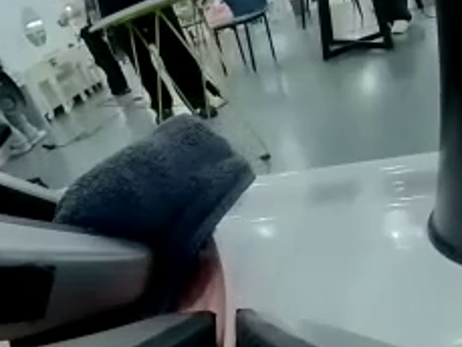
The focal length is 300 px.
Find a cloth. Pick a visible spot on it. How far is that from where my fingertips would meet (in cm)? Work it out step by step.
Where the fingertips would meet: at (206, 306), depth ≈ 10.7 cm
Cloth: at (158, 182), depth ≈ 12.3 cm
Ahead = object depth − fingertip depth = 12.3 − 10.7 = 1.6 cm
Right of the fingertips ≈ -2.0 cm
Down from the fingertips ≈ -4.5 cm
Straight-line distance = √(ahead² + right² + down²) = √(1.6² + (-2.0)² + (-4.5)²) = 5.2 cm
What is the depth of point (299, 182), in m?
0.182
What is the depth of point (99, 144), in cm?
206.7
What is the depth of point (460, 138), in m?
0.092
